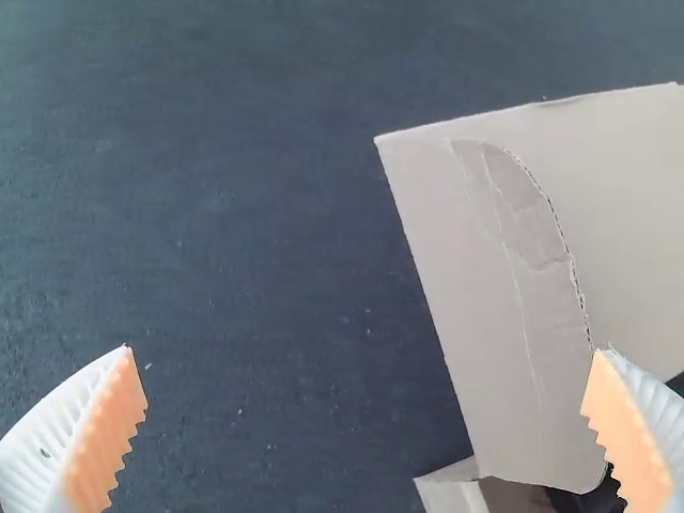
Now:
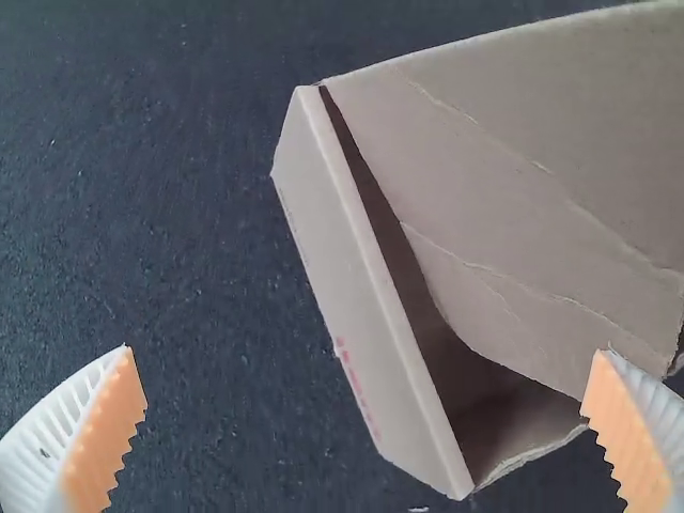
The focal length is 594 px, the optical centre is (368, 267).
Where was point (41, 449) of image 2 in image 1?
on the gripper
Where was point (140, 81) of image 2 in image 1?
[329, 367]
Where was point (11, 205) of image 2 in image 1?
[199, 462]
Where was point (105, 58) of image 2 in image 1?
[292, 334]
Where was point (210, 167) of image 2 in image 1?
[392, 457]
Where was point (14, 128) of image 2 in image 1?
[198, 388]
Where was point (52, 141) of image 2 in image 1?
[241, 411]
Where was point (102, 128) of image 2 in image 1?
[292, 408]
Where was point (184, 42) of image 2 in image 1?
[370, 331]
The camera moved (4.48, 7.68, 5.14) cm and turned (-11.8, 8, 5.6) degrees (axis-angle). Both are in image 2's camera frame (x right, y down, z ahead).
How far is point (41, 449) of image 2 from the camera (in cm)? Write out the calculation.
In image 1: it moves with the camera, so can't triangulate
Depth by eye ≈ 8.6 cm
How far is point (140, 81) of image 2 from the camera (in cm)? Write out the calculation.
In image 1: (329, 367)
Lens distortion: too large to triangulate
Depth by eye ≈ 23.4 cm
